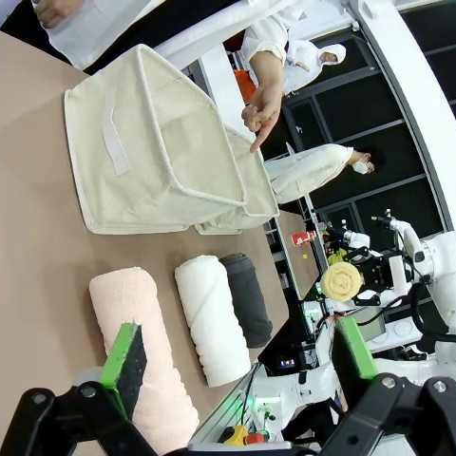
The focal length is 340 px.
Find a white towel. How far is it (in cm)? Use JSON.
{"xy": [212, 319], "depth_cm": 52.8}
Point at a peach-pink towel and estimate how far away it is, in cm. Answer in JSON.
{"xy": [161, 388], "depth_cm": 33.8}
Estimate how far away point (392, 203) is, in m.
3.867
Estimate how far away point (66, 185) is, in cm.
38.6
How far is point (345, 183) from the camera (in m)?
4.023
